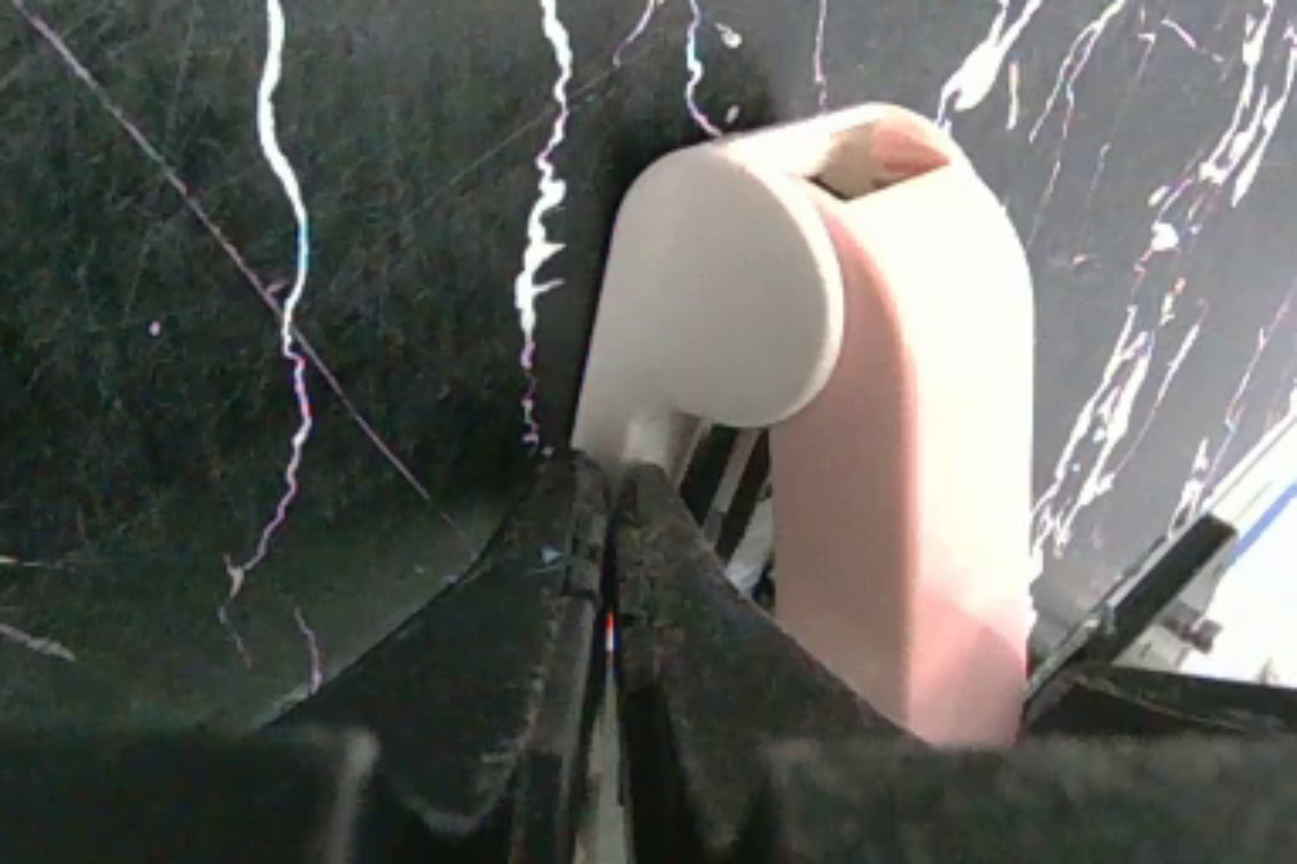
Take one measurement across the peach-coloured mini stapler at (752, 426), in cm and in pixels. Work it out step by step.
Real span ≈ 4.4 cm
Opposite edges: (577, 429), (1027, 423)
Span in pixels = √((1027 − 577)² + (429 − 423)²) = 450 px
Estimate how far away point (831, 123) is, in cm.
13.7
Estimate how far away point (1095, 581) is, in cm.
35.4
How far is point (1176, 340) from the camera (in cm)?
30.4
